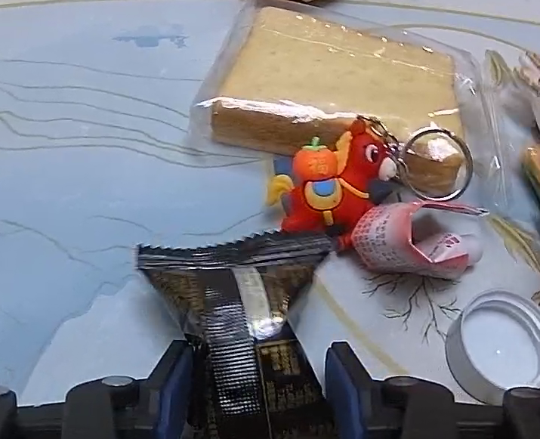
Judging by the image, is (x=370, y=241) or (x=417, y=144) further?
(x=417, y=144)

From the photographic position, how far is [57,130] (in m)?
0.230

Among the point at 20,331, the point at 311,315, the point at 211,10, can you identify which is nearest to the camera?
the point at 20,331

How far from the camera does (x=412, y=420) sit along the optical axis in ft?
0.286

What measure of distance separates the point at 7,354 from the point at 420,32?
27.9 centimetres

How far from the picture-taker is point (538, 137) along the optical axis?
27.6 centimetres

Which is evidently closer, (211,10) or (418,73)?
(418,73)

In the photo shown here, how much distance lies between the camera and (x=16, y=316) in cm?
17.7

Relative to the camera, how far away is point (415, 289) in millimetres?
207

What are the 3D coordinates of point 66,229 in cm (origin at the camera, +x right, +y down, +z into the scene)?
(-7.5, 0.4, 20.1)

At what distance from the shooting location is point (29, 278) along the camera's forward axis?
18.7 cm

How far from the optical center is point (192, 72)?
0.868ft

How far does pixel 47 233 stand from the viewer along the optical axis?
0.198 metres

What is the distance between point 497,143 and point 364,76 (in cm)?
8.0

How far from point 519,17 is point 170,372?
360 millimetres

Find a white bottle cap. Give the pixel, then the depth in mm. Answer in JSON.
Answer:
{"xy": [500, 338], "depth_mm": 197}

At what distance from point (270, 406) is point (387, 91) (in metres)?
0.156

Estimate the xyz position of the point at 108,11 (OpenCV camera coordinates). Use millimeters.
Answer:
(-88, -114, 288)

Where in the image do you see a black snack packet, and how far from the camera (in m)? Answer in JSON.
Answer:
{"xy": [246, 343], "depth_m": 0.140}
